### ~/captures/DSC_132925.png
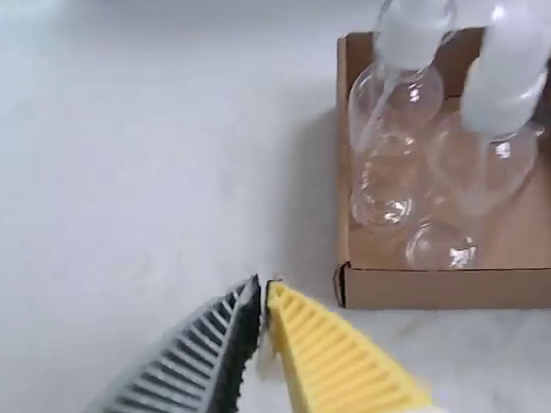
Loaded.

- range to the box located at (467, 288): 21.1 cm
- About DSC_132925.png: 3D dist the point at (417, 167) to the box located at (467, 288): 8.2 cm
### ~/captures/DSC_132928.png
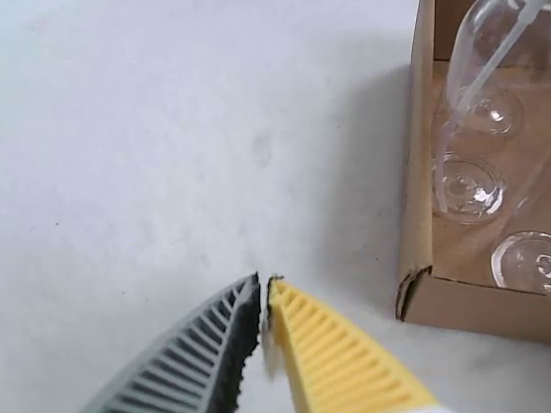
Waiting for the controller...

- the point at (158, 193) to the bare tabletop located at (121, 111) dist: 6.3 cm
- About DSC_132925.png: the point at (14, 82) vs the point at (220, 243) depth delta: 11.4 cm
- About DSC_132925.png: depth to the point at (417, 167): 26.4 cm
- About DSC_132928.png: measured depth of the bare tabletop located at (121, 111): 25.4 cm
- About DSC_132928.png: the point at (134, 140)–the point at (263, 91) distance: 7.4 cm
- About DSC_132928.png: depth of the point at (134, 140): 24.2 cm
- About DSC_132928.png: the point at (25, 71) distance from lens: 28.2 cm
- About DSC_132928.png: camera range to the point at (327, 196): 20.9 cm
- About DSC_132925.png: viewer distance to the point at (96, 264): 27.2 cm
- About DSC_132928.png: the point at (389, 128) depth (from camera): 22.3 cm
